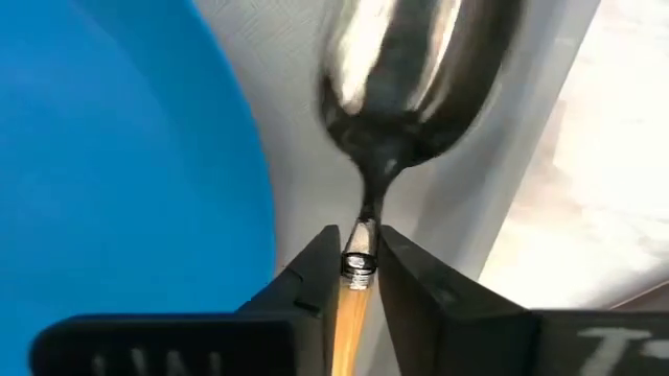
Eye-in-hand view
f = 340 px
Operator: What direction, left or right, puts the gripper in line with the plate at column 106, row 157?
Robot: left
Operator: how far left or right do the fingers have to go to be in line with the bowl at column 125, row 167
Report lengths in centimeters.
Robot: left: 10.5 centimeters
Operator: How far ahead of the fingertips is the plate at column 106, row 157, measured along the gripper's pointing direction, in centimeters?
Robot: 5.3 centimeters
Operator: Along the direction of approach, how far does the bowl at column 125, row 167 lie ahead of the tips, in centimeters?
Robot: 5.1 centimeters
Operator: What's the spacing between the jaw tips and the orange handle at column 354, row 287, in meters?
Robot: 0.016 meters
